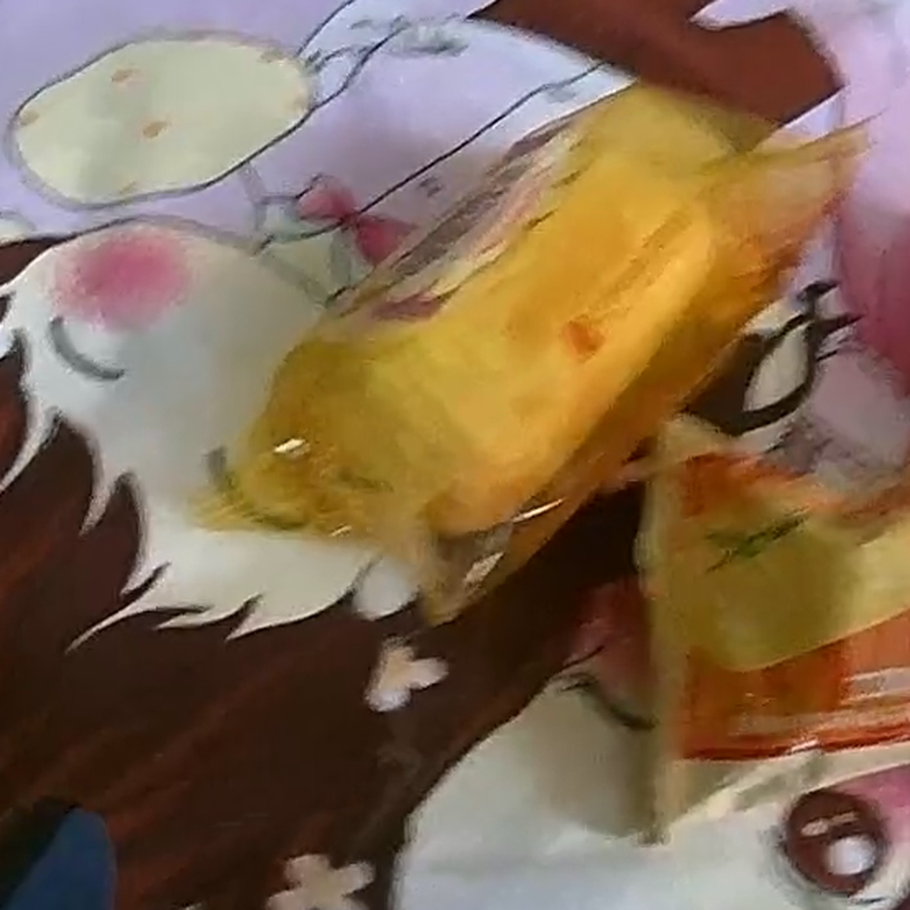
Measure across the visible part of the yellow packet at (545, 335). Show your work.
Physical span: about 4.7 cm
Edge pixels: (433, 223), (648, 438)
Apparent span = sqrt((648 - 433)^2 + (438 - 223)^2) = 304 px
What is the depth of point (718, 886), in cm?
14.9
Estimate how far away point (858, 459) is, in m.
0.19
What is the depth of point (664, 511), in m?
0.15
